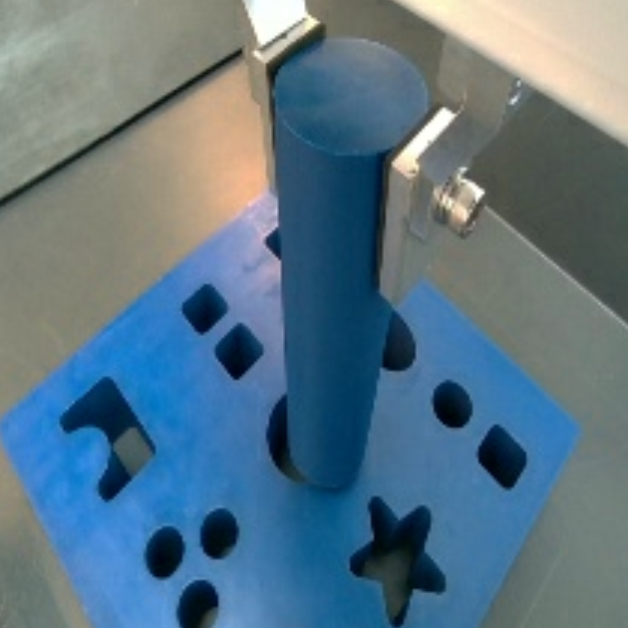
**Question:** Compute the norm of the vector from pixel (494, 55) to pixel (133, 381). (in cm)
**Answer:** 23.8

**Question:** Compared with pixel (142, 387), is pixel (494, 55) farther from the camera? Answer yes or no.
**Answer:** No.

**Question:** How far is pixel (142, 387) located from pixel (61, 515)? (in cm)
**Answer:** 6.2

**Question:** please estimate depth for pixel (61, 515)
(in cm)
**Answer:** 23.2

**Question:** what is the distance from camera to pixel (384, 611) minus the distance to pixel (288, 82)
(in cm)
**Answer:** 9.7

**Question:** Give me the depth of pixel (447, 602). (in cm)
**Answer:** 21.7

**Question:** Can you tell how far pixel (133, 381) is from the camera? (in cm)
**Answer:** 26.6

